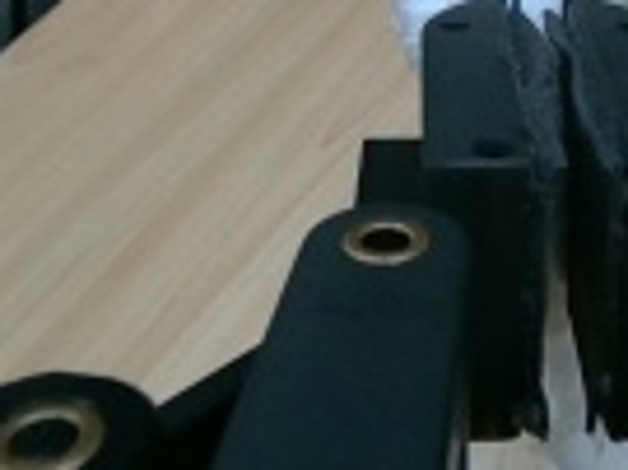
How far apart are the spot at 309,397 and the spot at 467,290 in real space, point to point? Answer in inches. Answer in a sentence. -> The Euclidean distance from the spot at 309,397 to the spot at 467,290 measures 0.6 in.
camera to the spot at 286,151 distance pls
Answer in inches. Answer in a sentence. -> In camera coordinates, the spot at 286,151 has a depth of 15.3 in.
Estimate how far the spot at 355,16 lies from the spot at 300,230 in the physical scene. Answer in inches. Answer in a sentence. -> The distance from the spot at 300,230 to the spot at 355,16 is 4.5 in.
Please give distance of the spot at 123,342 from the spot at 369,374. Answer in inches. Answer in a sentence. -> The estimated distance from the spot at 369,374 to the spot at 123,342 is 11.8 in.
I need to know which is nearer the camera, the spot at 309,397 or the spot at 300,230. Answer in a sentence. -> For the spot at 309,397 versus the spot at 300,230, closer to the camera is the spot at 309,397.
